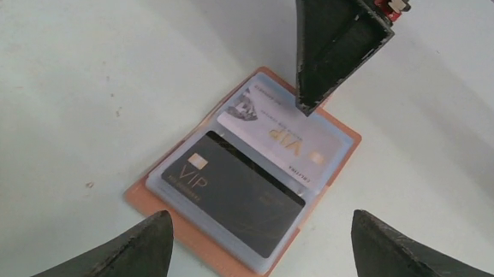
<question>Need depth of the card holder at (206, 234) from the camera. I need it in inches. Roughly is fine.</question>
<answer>Close to 9 in.</answer>
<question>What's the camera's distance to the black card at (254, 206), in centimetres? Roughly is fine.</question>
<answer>Maybe 24 cm.</answer>
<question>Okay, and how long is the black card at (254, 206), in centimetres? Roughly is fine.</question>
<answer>It's about 9 cm long.</answer>
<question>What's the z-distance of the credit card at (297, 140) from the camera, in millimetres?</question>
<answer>Roughly 278 mm from the viewpoint.</answer>
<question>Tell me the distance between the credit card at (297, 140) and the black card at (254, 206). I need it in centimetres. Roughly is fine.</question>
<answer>Around 7 cm.</answer>
